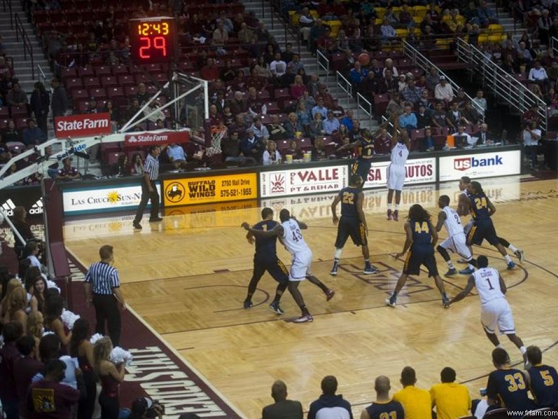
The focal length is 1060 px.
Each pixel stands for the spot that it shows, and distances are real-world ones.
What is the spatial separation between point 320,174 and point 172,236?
18.2ft

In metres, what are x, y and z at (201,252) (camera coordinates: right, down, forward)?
(-1.49, 0.83, 20.32)

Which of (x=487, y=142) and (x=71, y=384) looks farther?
(x=487, y=142)

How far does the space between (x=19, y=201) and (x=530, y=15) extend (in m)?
19.4

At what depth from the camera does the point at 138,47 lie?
58.3 ft

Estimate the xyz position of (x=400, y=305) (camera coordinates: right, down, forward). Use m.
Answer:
(1.91, 1.51, 16.68)

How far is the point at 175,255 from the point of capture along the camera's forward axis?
20.2 m

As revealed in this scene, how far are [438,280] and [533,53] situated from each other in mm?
18960

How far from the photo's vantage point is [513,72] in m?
32.2

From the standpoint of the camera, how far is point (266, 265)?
1584 centimetres

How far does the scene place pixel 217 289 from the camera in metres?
17.8

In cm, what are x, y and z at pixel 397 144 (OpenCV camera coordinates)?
(257, -140, 2296)

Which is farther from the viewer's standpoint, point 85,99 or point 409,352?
point 85,99

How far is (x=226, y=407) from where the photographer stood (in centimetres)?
1265

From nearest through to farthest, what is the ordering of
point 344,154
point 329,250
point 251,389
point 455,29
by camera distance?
point 251,389 → point 329,250 → point 344,154 → point 455,29

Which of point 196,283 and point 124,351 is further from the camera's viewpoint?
point 196,283

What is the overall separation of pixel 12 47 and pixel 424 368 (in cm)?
1959

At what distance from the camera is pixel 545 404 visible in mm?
10436

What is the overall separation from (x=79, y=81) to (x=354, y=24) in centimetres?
901

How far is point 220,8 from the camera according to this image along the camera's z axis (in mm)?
31965

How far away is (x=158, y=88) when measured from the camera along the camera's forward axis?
26.0m

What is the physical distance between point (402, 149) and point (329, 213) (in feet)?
7.35

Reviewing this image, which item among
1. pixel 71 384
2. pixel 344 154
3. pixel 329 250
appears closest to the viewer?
pixel 71 384
